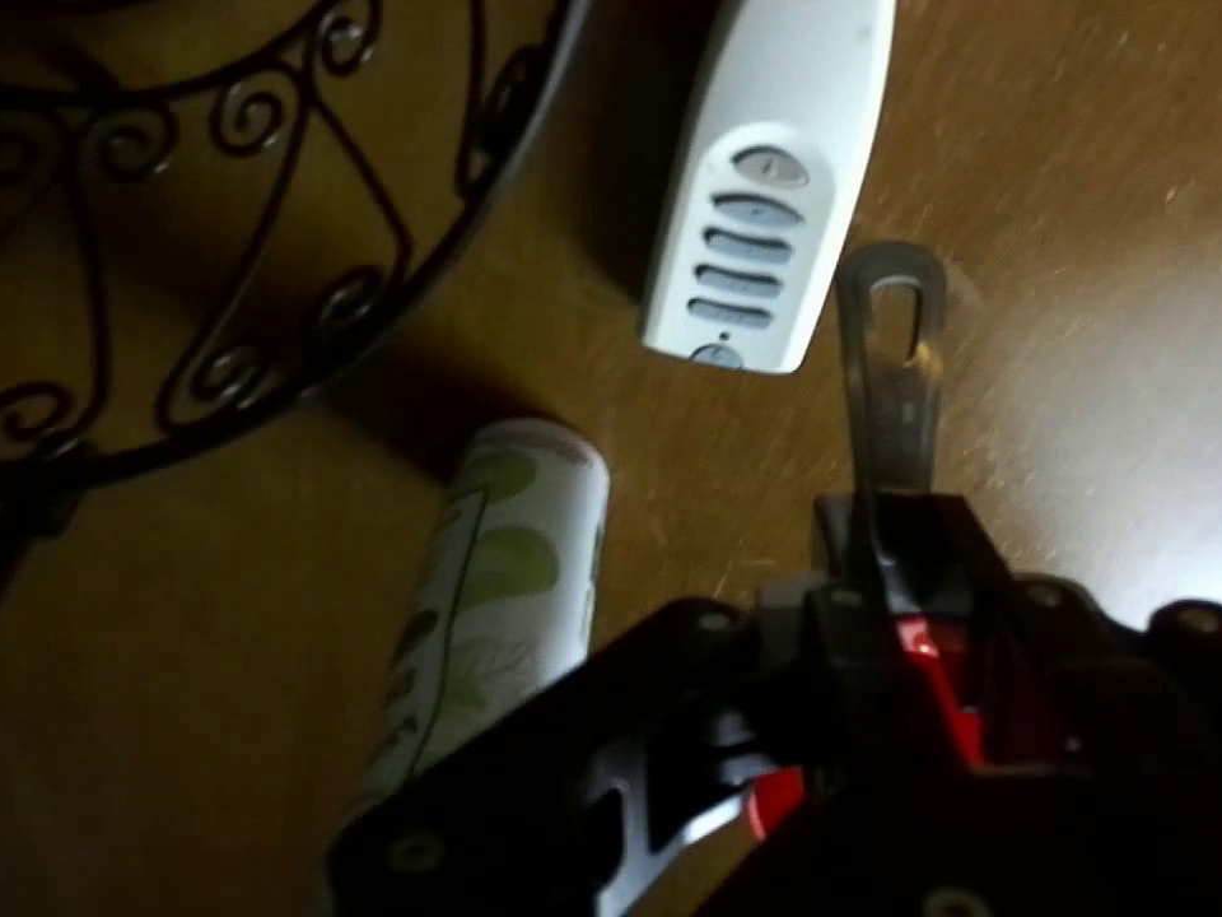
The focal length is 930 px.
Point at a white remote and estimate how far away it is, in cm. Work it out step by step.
Location: (796, 59)
Endpoints: (679, 151), (856, 196)
Apparent size = sqrt((856 - 679)**2 + (196 - 151)**2) = 183 px
Real size ~ 4.6 cm
Depth = focal length * real size / apparent size = 930 * 4.6 / 183 = 23.4 cm
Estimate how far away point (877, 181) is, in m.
0.26
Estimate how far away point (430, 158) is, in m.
0.25
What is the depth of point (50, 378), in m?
0.28
